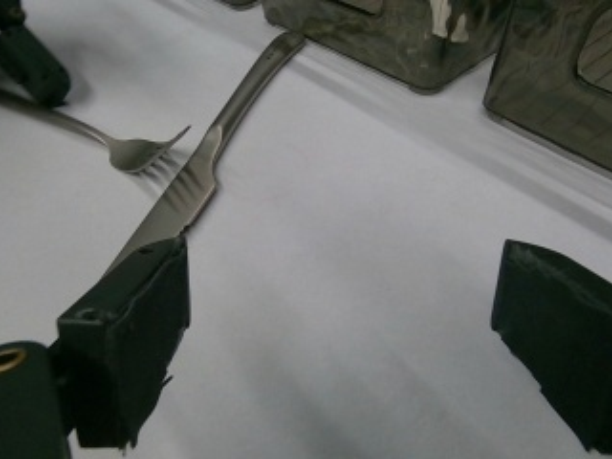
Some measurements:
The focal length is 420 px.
Input: The surface at x=465, y=117 and the surface at x=12, y=278: which one is nearer to the camera?
Output: the surface at x=12, y=278
Input: Work out how much farther the surface at x=73, y=146 lies from the camera than the surface at x=104, y=362 does. I need it in centimeters. Round it.
Output: approximately 16 centimeters
Input: If I'm looking through this camera, how far away is the surface at x=146, y=224, in centimeters? Round it.
Output: approximately 18 centimeters
Input: Are the camera and the surface at x=287, y=173 separated by more than 14 centimeters? Answer yes or no.
Output: yes
Input: What is the depth value of the surface at x=448, y=171, in centimeters? Round it.
Output: approximately 18 centimeters
